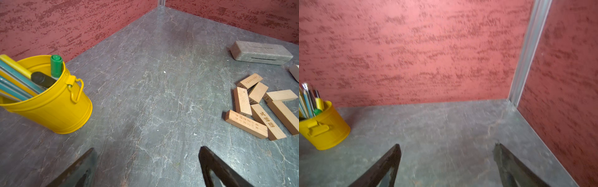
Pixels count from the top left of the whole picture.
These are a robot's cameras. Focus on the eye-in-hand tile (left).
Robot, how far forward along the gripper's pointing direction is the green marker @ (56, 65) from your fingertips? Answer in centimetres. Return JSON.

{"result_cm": 9.8}

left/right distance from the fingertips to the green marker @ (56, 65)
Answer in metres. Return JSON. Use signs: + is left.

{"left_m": 0.140}

